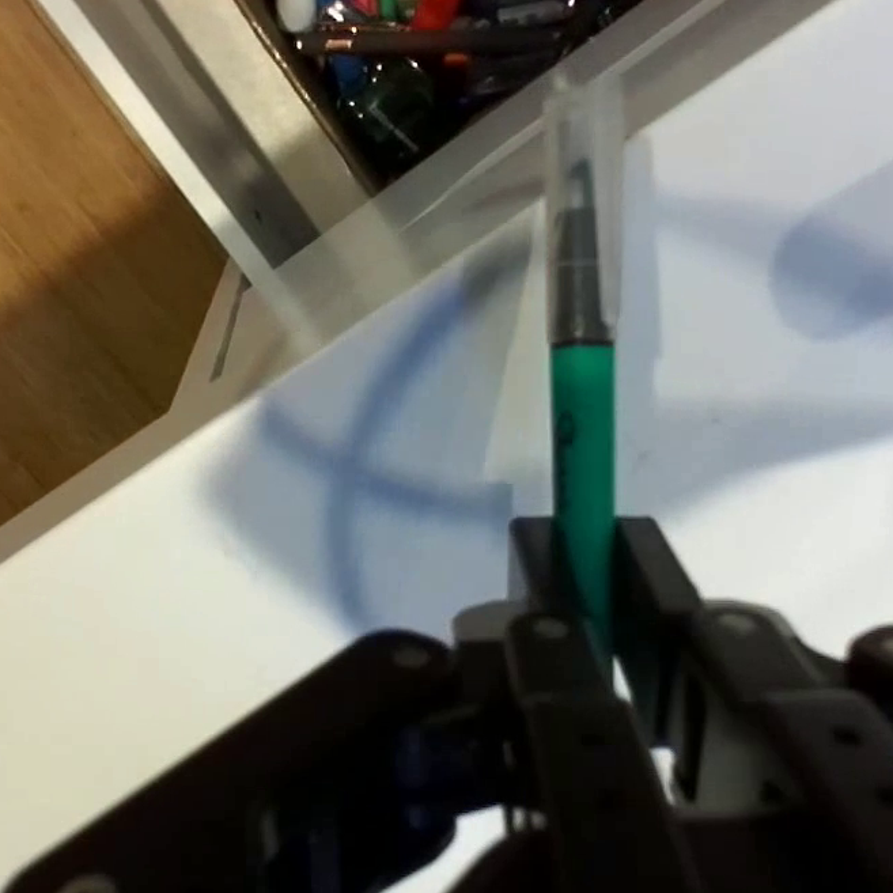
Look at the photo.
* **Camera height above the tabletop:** 19 cm
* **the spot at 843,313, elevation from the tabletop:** 0 cm
